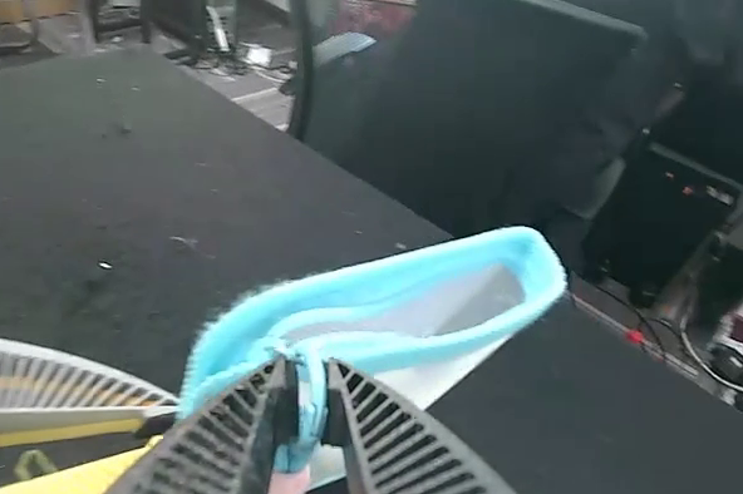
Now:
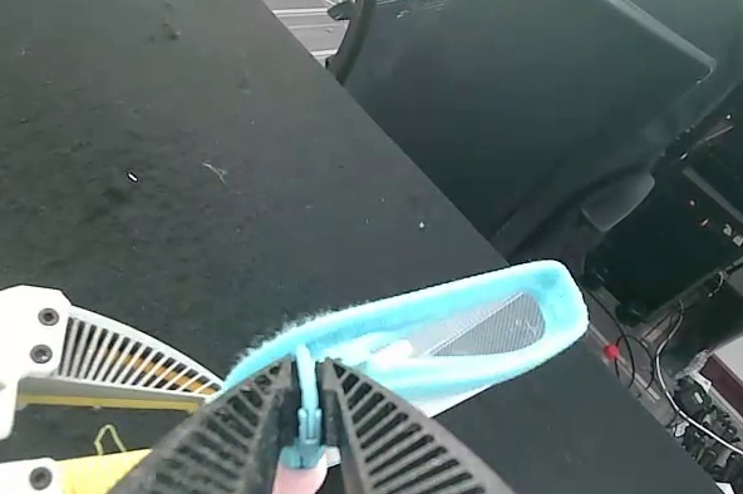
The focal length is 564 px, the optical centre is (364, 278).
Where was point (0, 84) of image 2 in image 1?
out of view
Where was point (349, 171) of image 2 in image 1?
[316, 212]
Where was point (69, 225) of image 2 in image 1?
[50, 324]
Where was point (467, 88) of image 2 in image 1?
[415, 114]
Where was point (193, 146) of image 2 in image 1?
[160, 224]
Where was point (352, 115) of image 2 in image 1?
[308, 162]
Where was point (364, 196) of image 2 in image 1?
[336, 232]
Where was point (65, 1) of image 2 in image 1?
[14, 123]
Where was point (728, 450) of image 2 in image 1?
out of view
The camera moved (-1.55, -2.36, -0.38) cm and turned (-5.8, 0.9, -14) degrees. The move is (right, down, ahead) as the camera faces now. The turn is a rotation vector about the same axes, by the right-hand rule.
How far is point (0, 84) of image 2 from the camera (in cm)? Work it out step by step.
In image 1: out of view, so can't triangulate
Estimated depth ≈ 41.3 cm
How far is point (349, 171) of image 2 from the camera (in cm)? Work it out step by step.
In image 1: (316, 212)
Lens distortion: small
Without the rotation = (316, 212) rotated by (5.8, -0.9, 14) degrees = (331, 143)
Disparity in y = 143 - 171 = -28 px
Pixels from centre = 143 - 278 = -135 px
Depth = (focal length · move down - pixels from centre · move ahead) / disparity = (564 · (-2.36) - (-135) · (-0.38)) / (-28) = (-1331.04 - 51.3) / (-28) = -1382.34 / (-28) = 49.4 cm
